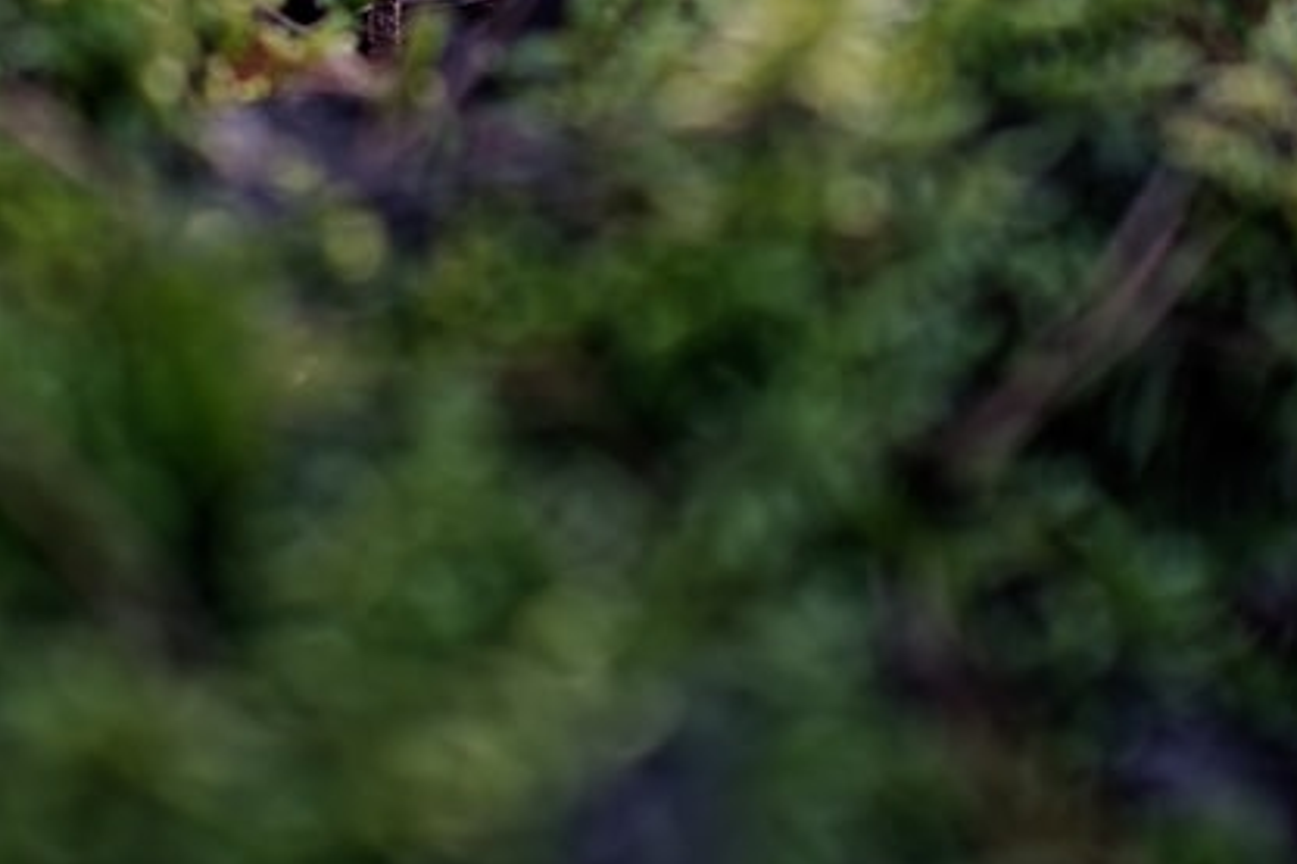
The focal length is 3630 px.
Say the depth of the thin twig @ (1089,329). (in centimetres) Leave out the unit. 27.0
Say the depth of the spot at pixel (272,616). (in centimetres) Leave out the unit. 24.5
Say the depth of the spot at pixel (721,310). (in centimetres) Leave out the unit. 26.1
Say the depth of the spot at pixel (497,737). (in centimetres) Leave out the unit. 23.3
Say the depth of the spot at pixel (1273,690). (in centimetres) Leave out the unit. 26.4
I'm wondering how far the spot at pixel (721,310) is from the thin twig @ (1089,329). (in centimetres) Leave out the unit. 2.9
